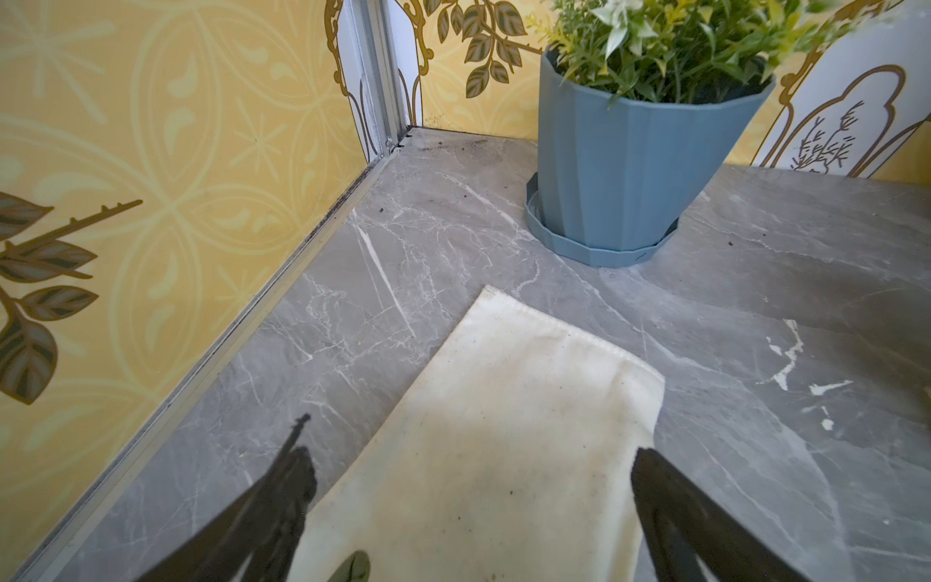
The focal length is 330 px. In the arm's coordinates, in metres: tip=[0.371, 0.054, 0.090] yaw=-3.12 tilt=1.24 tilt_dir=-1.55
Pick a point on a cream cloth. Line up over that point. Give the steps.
Cream cloth: pixel (504, 393)
Spot straight below the gripper: (471, 522)
Error right in the image ≈ 0.021 m
Error up in the image ≈ 0.060 m
Image right, in the arm's axes = (cos(yaw), sin(yaw)) = (cos(-3.12), sin(-3.12)) = (-1.000, -0.022)
Image up, in the arm's axes = (-sin(yaw), cos(yaw)) = (0.022, -1.000)
Move = error right × image right + error up × image up = 0.021 × (-1.000, -0.022) + 0.060 × (0.022, -1.000) = (-0.020, -0.060) m
Goal = tip + move = (0.371, 0.054) + (-0.020, -0.060) = (0.351, -0.006) m
Length of the move = √((-0.020)² + (-0.060)²) = 0.063 m
Lined up before the move (within 0.02 m)? 0.063 ≥ 0.02, so no
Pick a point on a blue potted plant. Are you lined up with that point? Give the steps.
Blue potted plant: pixel (620, 166)
Spot straight below the gripper: (471, 522)
Error right in the image ≈ 0.091 m
Error up in the image ≈ 0.151 m
Image right, in the arm's axes = (cos(yaw), sin(yaw)) = (cos(-3.12), sin(-3.12)) = (-1.000, -0.022)
Image up, in the arm's axes = (-sin(yaw), cos(yaw)) = (0.022, -1.000)
Move = error right × image right + error up × image up = 0.091 × (-1.000, -0.022) + 0.151 × (0.022, -1.000) = (-0.088, -0.153) m
Goal = tip + move = (0.371, 0.054) + (-0.088, -0.153) = (0.283, -0.099) m
Length of the move = √((-0.088)² + (-0.153)²) = 0.177 m
Lined up (within 0.02 m)? 0.177 ≥ 0.02, so no
